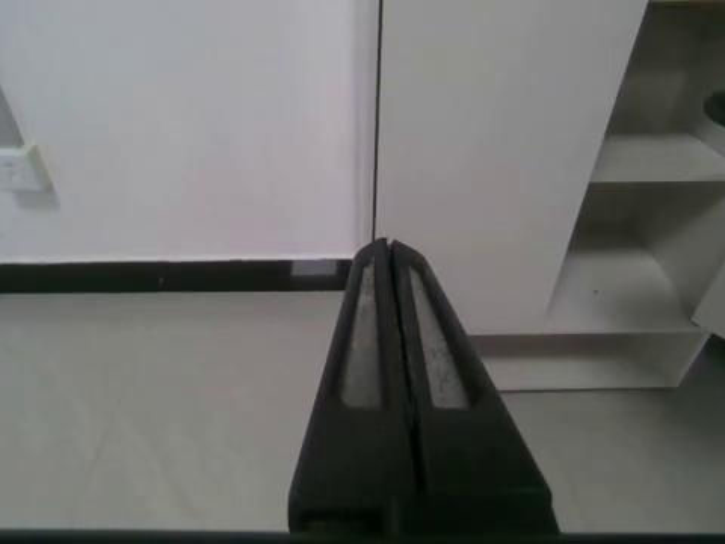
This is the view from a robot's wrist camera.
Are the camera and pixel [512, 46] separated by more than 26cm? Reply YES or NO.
YES
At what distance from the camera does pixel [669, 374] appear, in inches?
34.3in
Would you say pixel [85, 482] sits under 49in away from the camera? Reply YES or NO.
YES
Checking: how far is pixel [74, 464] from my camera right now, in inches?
28.1in
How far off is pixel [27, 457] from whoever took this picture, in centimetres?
72.2cm
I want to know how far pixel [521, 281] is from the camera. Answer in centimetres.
70.4cm
